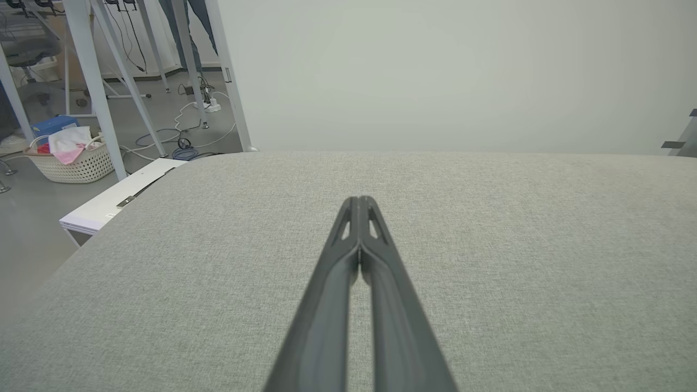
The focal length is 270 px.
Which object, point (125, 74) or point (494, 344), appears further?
point (125, 74)

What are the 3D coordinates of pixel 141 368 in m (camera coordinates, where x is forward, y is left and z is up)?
(0.192, 0.157, -0.140)

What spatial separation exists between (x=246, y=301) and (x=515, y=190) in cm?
34.8

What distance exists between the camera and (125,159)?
4.186 feet

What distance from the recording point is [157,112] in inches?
71.68

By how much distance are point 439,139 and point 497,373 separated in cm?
59.0

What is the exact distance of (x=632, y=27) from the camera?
1.686ft

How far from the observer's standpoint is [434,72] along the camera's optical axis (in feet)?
1.978

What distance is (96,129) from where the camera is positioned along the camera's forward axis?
117.8 cm

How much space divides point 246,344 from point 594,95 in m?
0.840

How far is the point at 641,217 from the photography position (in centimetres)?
30.0

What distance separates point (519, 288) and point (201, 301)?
285 mm

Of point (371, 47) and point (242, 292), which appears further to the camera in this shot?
point (371, 47)

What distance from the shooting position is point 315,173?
0.404m

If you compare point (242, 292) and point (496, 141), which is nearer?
point (242, 292)

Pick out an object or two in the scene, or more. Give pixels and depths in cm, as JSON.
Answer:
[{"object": "laundry basket", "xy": [78, 171], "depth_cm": 104.1}]

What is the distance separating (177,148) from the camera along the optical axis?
52.82 inches

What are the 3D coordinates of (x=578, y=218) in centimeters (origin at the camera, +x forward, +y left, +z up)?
(29.9, -26.7, -3.8)
